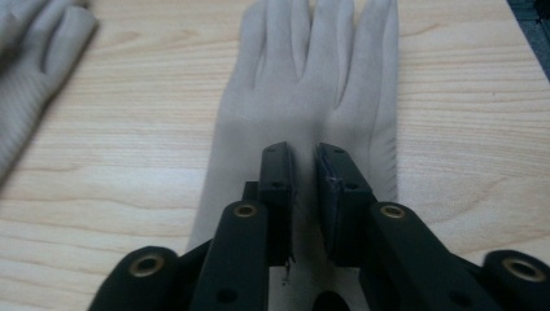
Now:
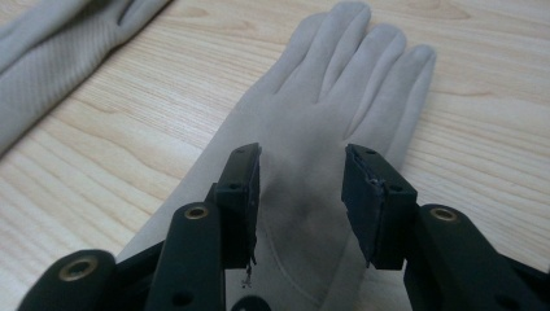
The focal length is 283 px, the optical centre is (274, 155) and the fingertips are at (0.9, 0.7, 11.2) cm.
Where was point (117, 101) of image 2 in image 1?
[77, 154]
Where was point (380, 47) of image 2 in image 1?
[333, 12]
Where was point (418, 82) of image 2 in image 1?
[387, 30]
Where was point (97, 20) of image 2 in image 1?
[16, 74]
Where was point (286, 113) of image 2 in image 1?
[273, 101]
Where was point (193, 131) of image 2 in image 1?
[180, 154]
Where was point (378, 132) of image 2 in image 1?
[365, 92]
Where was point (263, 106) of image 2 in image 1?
[248, 104]
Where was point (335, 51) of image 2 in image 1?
[292, 29]
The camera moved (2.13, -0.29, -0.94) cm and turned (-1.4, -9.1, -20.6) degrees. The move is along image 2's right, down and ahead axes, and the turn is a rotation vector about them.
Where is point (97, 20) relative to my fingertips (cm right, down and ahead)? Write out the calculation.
Same point in image 1: (16, 74)
Lens distortion: small
Without the rotation = (16, 74) rotated by (1.4, 9.1, 20.6) degrees = (125, 6)
Parallax in x = 125 − 97 = 28 px
Pixels from centre = 125 − 274 = -149 px
Depth = (focal length × move right − pixels from centre × move ahead) / parallax = (283 × 2.13 − (-149) × (-0.94)) / 28 = (602.79 − 140.06) / 28 = 462.73 / 28 = 16.5 cm
Right of the camera ≈ -10.4 cm
Down from the camera ≈ -8.0 cm
From the fingertips = (right, down, depth) − fingertips = (-10.4, -8.0, 16.5) − (0.9, 0.7, 11.2) = (-11.3, -8.7, 5.3) cm
Would the fingertips close on that exact spot? no
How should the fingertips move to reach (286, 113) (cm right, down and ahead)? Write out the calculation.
Same point in image 1: (273, 101)
Lens distortion: small
Without the rotation = (273, 101) rotated by (1.4, 9.1, 20.6) degrees = (338, 104)
Parallax in x = 338 − 286 = 52 px
Pixels from centre = 338 − 274 = 64 px
Depth = (focal length × move right − pixels from centre × move ahead) / parallax = (283 × 2.13 − 64 × (-0.94)) / 52 = (602.79 − (-60.16)) / 52 = 662.95 / 52 = 12.7 cm
Right of the camera = (x − centre x) × depth / focal length = (286 − 274) × 12.7 / 283 = 0.5 cm
Down from the camera = (y − centre y) × depth / focal length = (113 − 155) × 12.7 / 283 = -1.9 cm
From the fingertips = (right, down, depth) − fingertips = (0.5, -1.9, 12.7) − (0.9, 0.7, 11.2) = (-0.4, -2.6, 1.5) cm
Would the fingertips close on that exact spot? no
